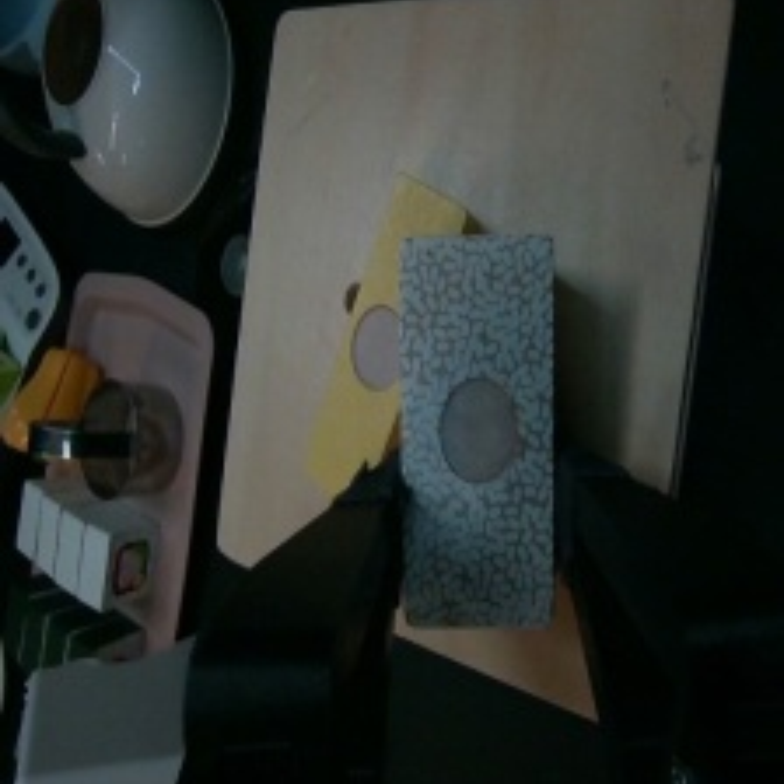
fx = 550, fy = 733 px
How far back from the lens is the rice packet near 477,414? 122 mm.
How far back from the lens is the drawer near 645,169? 144 mm.
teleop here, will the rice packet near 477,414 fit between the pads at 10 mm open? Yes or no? No.
